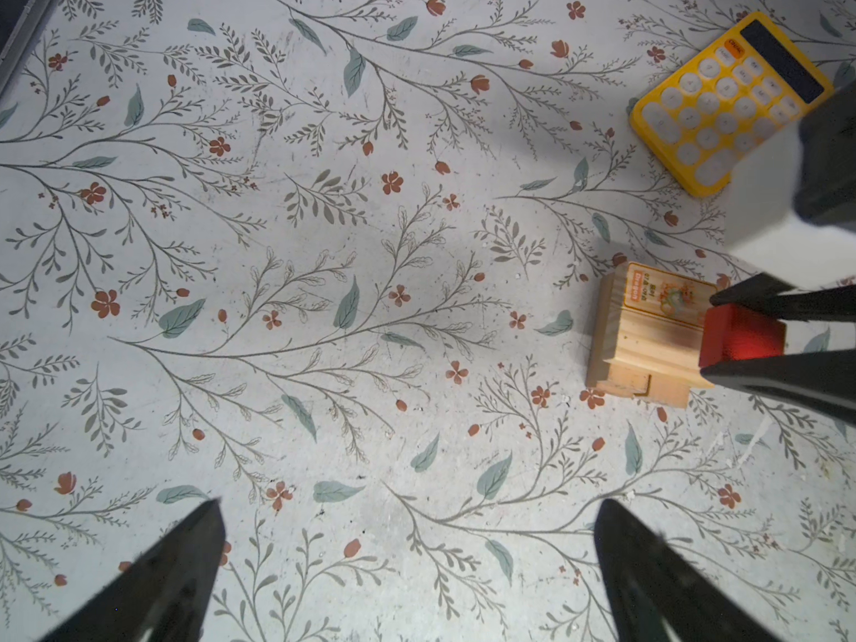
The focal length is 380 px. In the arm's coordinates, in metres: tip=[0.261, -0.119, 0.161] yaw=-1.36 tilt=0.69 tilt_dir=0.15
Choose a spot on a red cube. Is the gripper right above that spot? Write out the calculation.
Red cube: pixel (738, 342)
Where the gripper would land: (392, 449)
Error right in the image ≈ 0.164 m
Error up in the image ≈ 0.053 m
Image right, in the arm's axes = (cos(yaw), sin(yaw)) = (cos(-1.36), sin(-1.36)) = (0.209, -0.978)
Image up, in the arm's axes = (-sin(yaw), cos(yaw)) = (0.978, 0.209)
Move = error right · image right + error up · image up = 0.164 · (0.209, -0.978) + 0.053 · (0.978, 0.209) = (0.086, -0.149) m
Goal = tip + move = (0.261, -0.119) + (0.086, -0.149) = (0.347, -0.268) m
Distance to move = √(0.086² + (-0.149)²) = 0.172 m
Lined up (within 0.02 m)? 0.172 ≥ 0.02, so no
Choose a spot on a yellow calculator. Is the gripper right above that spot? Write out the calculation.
Yellow calculator: pixel (724, 101)
Where the gripper would land: (392, 449)
Error right in the image ≈ 0.252 m
Error up in the image ≈ 0.236 m
Image right, in the arm's axes = (cos(yaw), sin(yaw)) = (cos(-1.36), sin(-1.36)) = (0.209, -0.978)
Image up, in the arm's axes = (-sin(yaw), cos(yaw)) = (0.978, 0.209)
Move = error right · image right + error up · image up = 0.252 · (0.209, -0.978) + 0.236 · (0.978, 0.209) = (0.283, -0.197) m
Goal = tip + move = (0.261, -0.119) + (0.283, -0.197) = (0.544, -0.316) m
Distance to move = √(0.283² + (-0.197)²) = 0.345 m
Lined up (within 0.02 m)? 0.345 ≥ 0.02, so no
